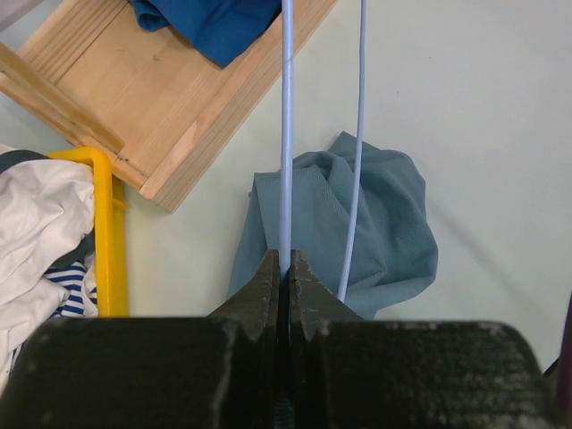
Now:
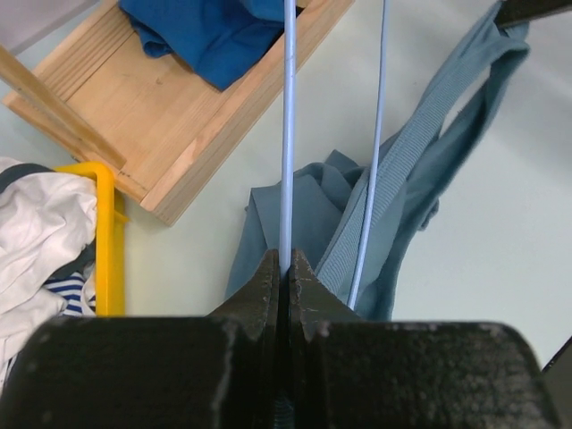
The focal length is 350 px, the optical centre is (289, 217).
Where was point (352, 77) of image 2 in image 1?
[362, 51]
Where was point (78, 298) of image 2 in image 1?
[79, 289]
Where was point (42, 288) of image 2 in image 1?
[43, 278]
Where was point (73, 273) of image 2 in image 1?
[74, 263]
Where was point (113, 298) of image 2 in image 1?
[114, 290]
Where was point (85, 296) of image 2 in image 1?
[85, 288]
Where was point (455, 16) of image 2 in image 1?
out of view
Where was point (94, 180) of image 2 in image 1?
[90, 167]
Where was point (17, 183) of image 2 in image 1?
[10, 171]
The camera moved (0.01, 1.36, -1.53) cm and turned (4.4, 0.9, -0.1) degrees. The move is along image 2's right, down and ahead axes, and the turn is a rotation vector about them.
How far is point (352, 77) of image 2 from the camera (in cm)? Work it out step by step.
In image 1: (362, 51)
Lens distortion: small
Without the rotation = (362, 51) rotated by (-4.4, -0.9, 0.1) degrees = (354, 83)
Shift in y = 83 - 77 = 6 px, too small to triangulate
Estimated depth ≈ 43.0 cm
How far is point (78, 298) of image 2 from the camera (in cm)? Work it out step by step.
In image 1: (79, 289)
Lens distortion: small
Without the rotation = (79, 289) rotated by (-4.4, -0.9, 0.1) degrees = (67, 318)
Shift in y = 318 - 298 = 20 px
Pixels from centre = 318 - 217 = 101 px
Depth = (focal length × move down - pixels from centre × move ahead) / shift = (350 × 1.36 - 101 × (-1.53)) / 20 = (476 - (-154.53)) / 20 = 630.53 / 20 = 31.5 cm
